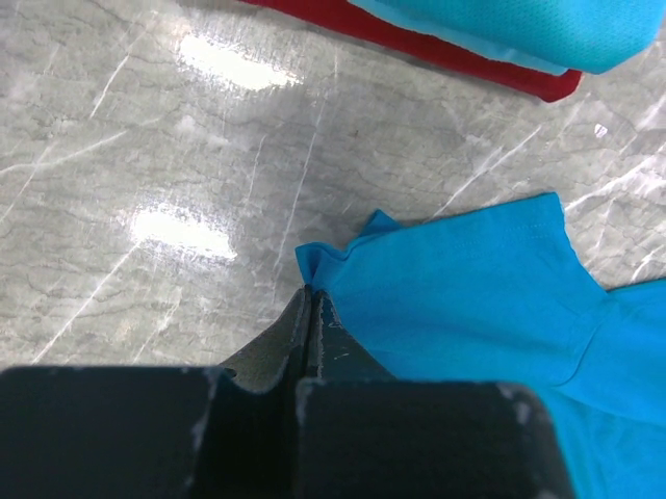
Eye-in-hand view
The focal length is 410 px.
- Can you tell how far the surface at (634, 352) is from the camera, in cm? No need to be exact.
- Its depth is about 24 cm.
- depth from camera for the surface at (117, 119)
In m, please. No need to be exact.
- 0.18 m, roughly.
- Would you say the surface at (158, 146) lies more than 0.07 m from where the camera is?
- yes
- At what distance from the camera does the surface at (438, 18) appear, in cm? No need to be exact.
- 13 cm.
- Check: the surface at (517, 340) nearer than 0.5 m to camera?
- yes
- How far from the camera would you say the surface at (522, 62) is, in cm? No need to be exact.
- I'd estimate 16 cm.
